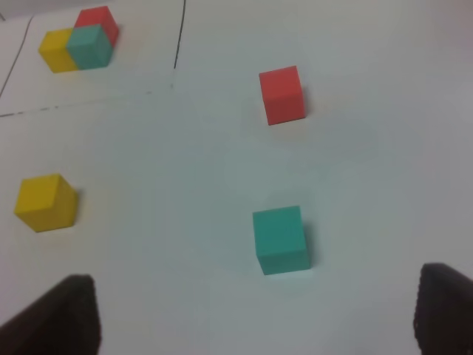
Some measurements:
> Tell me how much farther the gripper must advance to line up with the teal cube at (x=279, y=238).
20.7 centimetres
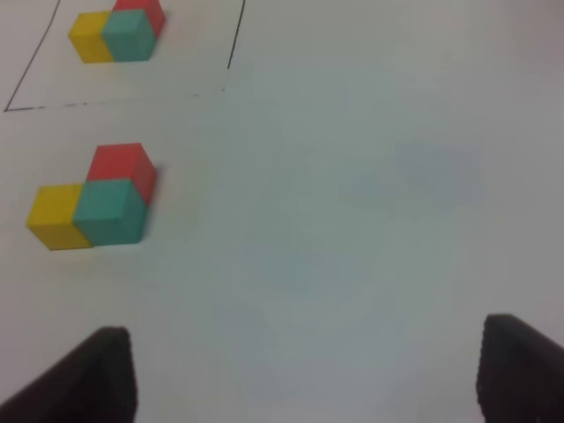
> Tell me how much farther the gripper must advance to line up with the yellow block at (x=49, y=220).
28.2 centimetres
